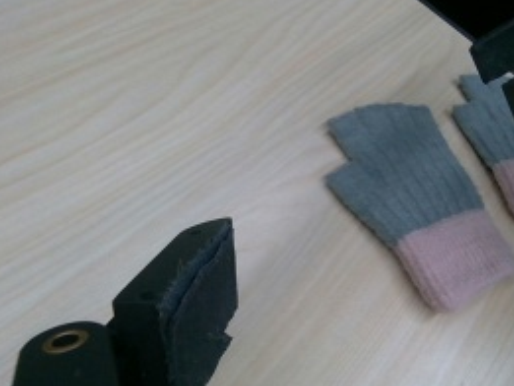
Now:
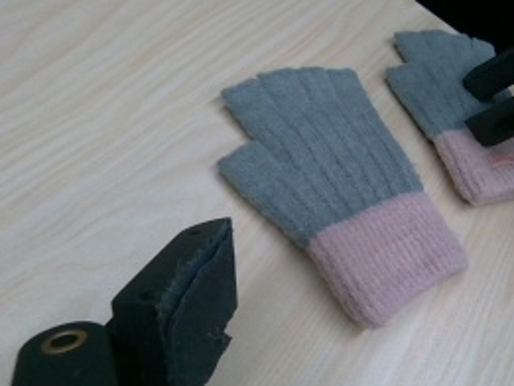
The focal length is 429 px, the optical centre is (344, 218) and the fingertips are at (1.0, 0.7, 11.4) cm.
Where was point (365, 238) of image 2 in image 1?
[440, 243]
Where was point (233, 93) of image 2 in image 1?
[336, 122]
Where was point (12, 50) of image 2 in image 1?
[176, 83]
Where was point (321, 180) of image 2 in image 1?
[405, 195]
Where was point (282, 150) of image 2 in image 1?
[374, 170]
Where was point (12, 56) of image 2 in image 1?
[177, 87]
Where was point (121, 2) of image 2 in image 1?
[249, 46]
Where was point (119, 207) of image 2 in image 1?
[255, 207]
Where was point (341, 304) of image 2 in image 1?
[421, 292]
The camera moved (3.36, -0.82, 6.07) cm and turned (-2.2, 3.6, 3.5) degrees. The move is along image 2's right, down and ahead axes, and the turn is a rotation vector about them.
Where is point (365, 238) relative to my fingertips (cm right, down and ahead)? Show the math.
Same point in image 1: (440, 243)
Lens distortion: small
Corrected for the turn = (440, 243) rotated by (2.2, -3.6, -3.5) degrees = (413, 221)
Shift in x = 413 - 365 = 48 px
Pixels from centre = 413 - 344 = 69 px
Depth = (focal length * move right - pixels from centre * move ahead) / shift = (429 * 3.36 - 69 * 6.07) / 48 = (1441.44 - 418.83) / 48 = 1022.61 / 48 = 21.3 cm
Right of the camera = (x - centre x) * depth / focal length = (365 - 344) * 21.3 / 429 = 1.0 cm
Down from the camera = (y - centre y) * depth / focal length = (238 - 218) * 21.3 / 429 = 1.0 cm
Offset = (right, down, depth) - fingertips = (1.0, 1.0, 21.3) - (1.0, 0.7, 11.4) = (0.0, 0.3, 9.9) cm
Would the fingertips close on that exact spot? no
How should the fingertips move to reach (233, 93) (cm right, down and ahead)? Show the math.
Same point in image 1: (336, 122)
Lens distortion: small
Corrected for the turn = (336, 122) rotated by (2.2, -3.6, -3.5) degrees = (302, 106)
Shift in x = 302 - 233 = 69 px
Pixels from centre = 302 - 344 = -42 px
Depth = (focal length * move right - pixels from centre * move ahead) / shift = (429 * 3.36 - (-42) * 6.07) / 69 = (1441.44 - (-254.94)) / 69 = 1696.38 / 69 = 24.6 cm
Right of the camera = (x - centre x) * depth / focal length = (233 - 344) * 24.6 / 429 = -6.4 cm
Down from the camera = (y - centre y) * depth / focal length = (93 - 218) * 24.6 / 429 = -7.2 cm
Offset = (right, down, depth) - fingertips = (-6.4, -7.2, 24.6) - (1.0, 0.7, 11.4) = (-7.4, -7.9, 13.2) cm
Would the fingertips close on that exact spot? no
